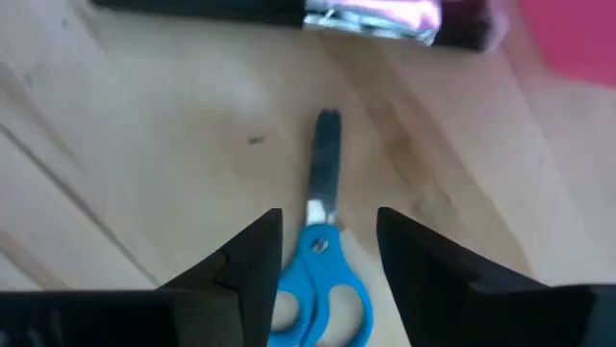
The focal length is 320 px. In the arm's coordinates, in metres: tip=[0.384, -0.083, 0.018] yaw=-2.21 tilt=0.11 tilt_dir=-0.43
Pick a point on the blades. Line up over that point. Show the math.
Blades: pixel (327, 153)
Where the gripper would land: (332, 201)
Gap right in the picture ≈ -0.003 m
Gap up in the picture ≈ 0.020 m
Picture right, in the arm's axes = (cos(yaw), sin(yaw)) = (cos(-2.21), sin(-2.21)) = (-0.597, -0.803)
Picture up, in the arm's axes = (-sin(yaw), cos(yaw)) = (0.803, -0.597)
Move = gap right × picture right + gap up × picture up = -0.003 × (-0.597, -0.803) + 0.020 × (0.803, -0.597) = (0.018, -0.010) m
New position = tip + move = (0.384, -0.083) + (0.018, -0.010) = (0.402, -0.093) m
Length of the move = √(0.018² + (-0.010)²) = 0.021 m
Lined up before moving (within 0.02 m)? 0.021 ≥ 0.02, so no
